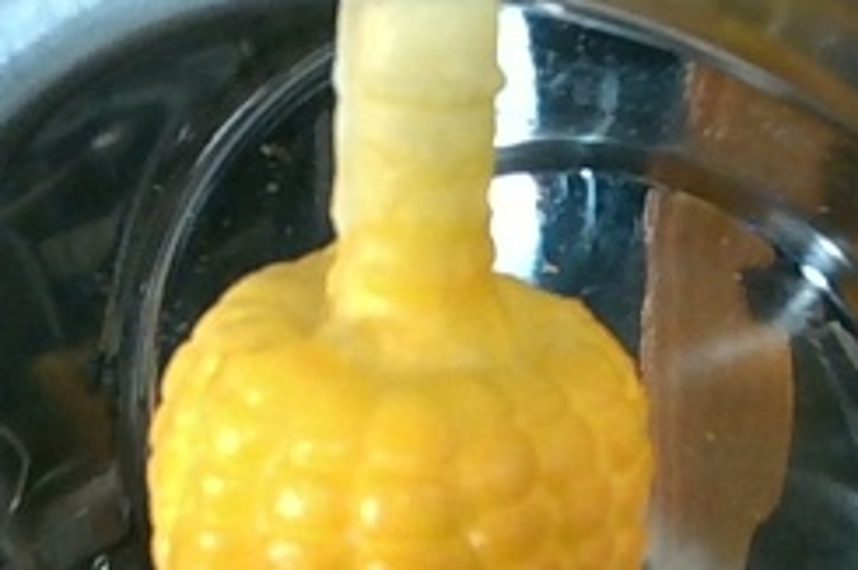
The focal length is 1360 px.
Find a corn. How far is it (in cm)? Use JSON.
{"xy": [400, 512], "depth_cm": 11.1}
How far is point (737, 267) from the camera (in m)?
0.242
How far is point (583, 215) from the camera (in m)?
0.248
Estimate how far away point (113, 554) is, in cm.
23.8
